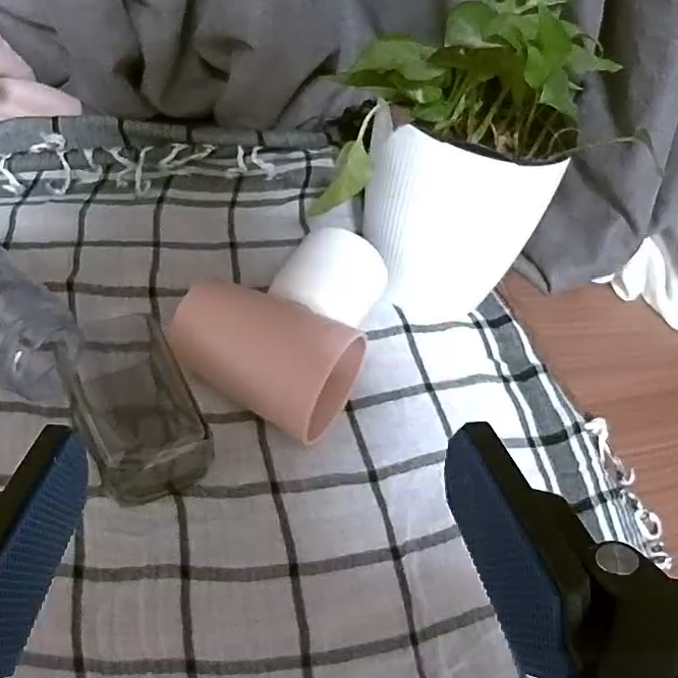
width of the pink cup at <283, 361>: 67 mm.
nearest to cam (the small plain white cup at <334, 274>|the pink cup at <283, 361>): The pink cup.
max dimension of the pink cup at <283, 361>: 119 mm.
